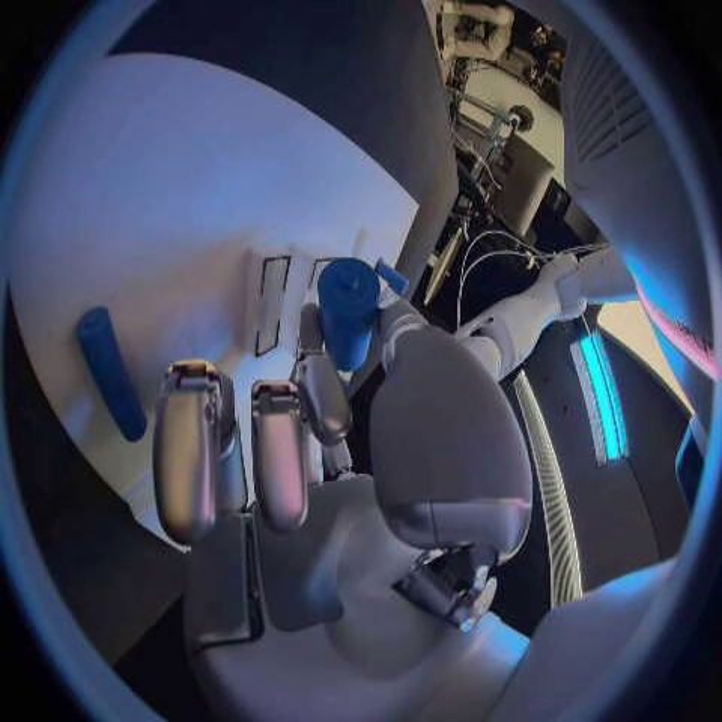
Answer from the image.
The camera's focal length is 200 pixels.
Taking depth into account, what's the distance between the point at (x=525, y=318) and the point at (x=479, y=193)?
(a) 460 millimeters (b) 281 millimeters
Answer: (a)
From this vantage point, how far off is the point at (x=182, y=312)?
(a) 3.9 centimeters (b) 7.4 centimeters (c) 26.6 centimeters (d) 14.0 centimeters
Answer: (b)
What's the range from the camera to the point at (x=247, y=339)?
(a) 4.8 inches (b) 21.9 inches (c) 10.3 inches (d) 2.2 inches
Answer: (a)
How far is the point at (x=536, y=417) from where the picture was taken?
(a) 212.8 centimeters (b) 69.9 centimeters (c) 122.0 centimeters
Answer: (a)
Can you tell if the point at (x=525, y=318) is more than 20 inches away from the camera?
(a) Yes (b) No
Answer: (b)
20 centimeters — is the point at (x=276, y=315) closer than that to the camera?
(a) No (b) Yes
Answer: (b)
